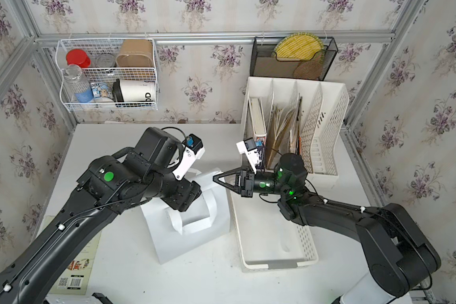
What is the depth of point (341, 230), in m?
0.569
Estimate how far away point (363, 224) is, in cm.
48.7
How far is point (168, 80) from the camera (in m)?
1.119
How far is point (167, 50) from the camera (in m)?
1.036
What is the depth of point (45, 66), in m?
1.013
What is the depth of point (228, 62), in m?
1.072
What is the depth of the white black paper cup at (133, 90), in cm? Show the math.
Real size: about 13.7 cm
Opposite edges: (111, 90), (155, 90)
Apparent size = 155 - 111 = 44 px
Focal length: about 290 px
Distance from the camera = focal length * real size / apparent size = 290 * 13.7 / 44 = 90.3 cm
